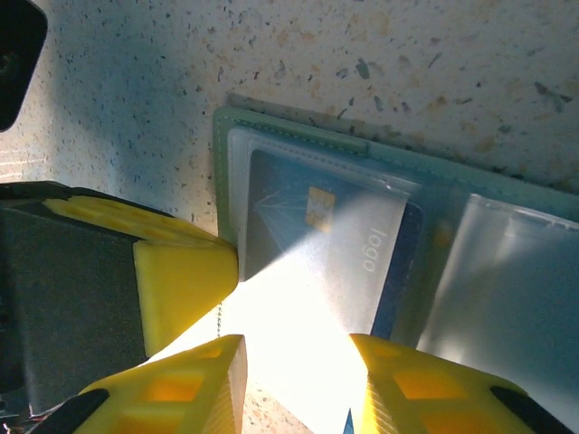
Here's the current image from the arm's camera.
1. What lateral correction lines the TCP up with the blue card @ (326, 244)? Give it in mm.
right 9 millimeters
2. What advance is still needed to bring the fingertips level with the blue card @ (326, 244)?
Options: 13 millimeters | 24 millimeters
24 millimeters
3. My hand camera: how far up or down to the blue card @ (326, 244) from my aim? Give it in mm.
up 19 millimeters
